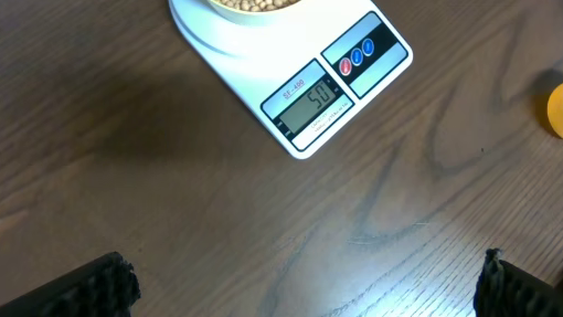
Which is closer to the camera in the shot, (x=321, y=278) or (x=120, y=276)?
(x=120, y=276)

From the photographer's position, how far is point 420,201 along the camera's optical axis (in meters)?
0.327

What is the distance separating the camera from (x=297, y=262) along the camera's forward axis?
1.044 ft

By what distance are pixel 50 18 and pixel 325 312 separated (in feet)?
1.204

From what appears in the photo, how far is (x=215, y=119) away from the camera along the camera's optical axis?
1.096 feet

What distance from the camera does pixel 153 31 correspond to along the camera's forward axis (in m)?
0.345

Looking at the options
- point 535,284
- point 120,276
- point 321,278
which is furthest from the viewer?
point 321,278

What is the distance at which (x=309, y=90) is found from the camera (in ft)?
1.045

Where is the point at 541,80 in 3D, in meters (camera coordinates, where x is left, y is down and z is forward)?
(-0.267, -0.080, 0.345)

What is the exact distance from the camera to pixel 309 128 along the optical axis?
1.040 ft

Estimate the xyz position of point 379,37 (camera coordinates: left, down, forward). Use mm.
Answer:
(-92, -114, 327)

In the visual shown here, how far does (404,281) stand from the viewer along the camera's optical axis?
0.317 metres

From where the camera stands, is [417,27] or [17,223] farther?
[417,27]

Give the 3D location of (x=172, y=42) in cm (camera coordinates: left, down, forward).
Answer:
(10.2, -10.9, 34.4)

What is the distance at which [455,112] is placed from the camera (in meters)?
0.338

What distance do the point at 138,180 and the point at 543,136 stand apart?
0.390m

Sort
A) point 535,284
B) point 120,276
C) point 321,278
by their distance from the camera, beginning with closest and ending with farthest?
point 535,284
point 120,276
point 321,278

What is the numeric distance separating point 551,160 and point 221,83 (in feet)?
1.087

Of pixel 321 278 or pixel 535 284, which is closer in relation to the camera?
pixel 535 284

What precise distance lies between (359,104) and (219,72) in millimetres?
128

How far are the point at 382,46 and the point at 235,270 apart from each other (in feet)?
0.793

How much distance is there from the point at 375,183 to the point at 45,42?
33.0cm

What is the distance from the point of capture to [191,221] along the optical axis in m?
0.322
